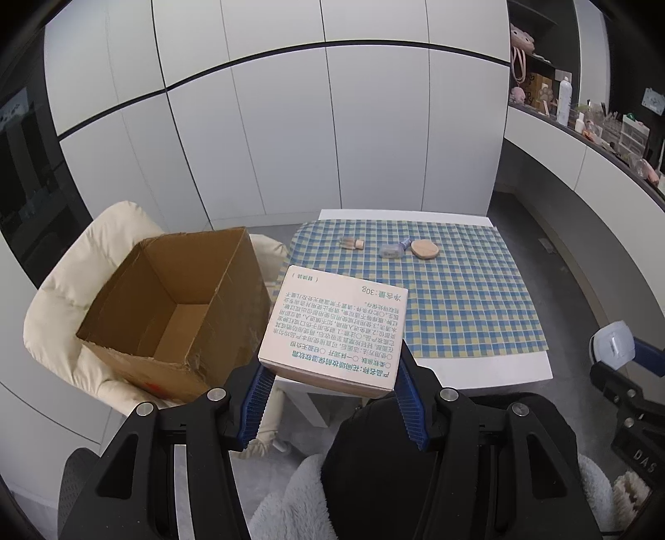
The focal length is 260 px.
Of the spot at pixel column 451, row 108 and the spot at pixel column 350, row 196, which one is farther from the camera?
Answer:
spot at pixel column 350, row 196
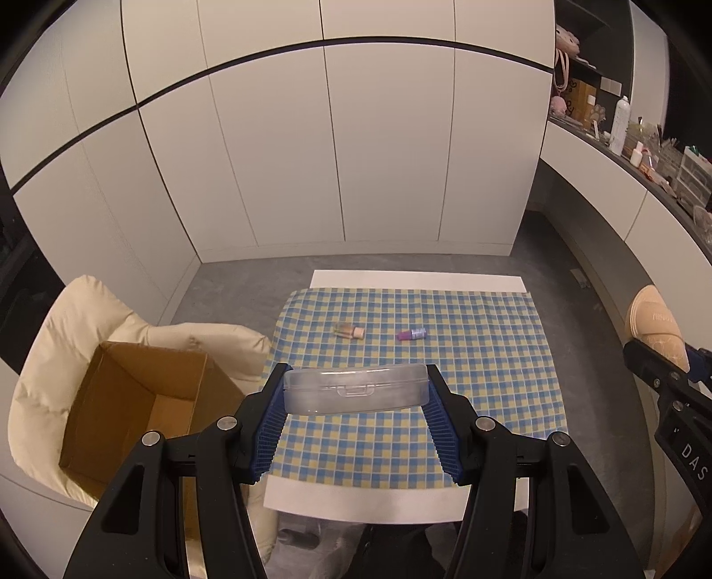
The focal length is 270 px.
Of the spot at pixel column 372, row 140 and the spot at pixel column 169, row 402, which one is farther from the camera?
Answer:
spot at pixel column 372, row 140
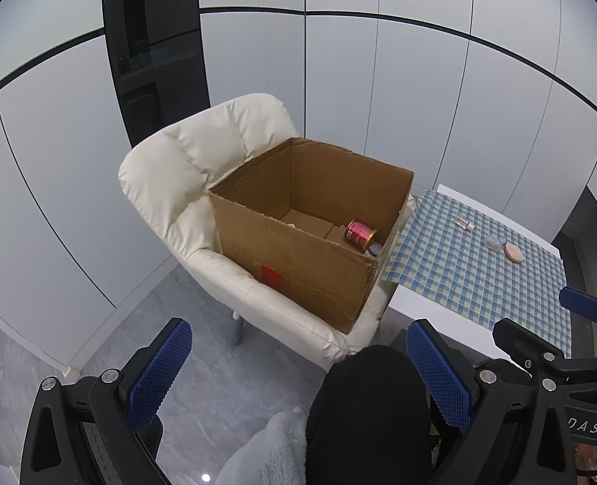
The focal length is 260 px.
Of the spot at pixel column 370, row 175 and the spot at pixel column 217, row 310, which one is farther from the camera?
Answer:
spot at pixel column 217, row 310
